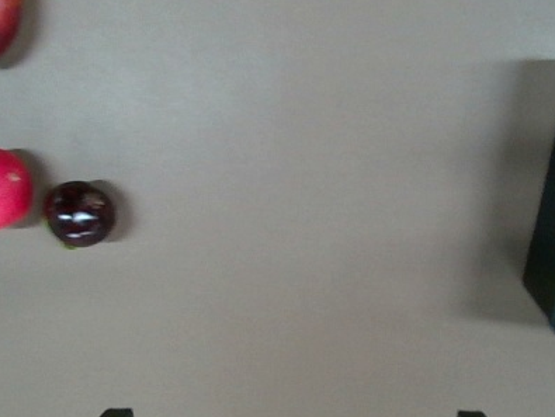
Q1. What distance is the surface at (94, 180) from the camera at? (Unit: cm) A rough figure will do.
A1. The camera is 54 centimetres from the surface at (94, 180).

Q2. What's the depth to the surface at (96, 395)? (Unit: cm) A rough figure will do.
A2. Depth: 58 centimetres.

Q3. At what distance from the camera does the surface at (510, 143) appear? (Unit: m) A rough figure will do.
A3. 0.50 metres, roughly.

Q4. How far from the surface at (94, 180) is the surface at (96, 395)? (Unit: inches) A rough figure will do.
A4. About 9 inches.

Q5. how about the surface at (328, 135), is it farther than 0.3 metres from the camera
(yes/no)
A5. Yes

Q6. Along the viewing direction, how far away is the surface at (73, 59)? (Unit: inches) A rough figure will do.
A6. Somewhere near 21 inches.

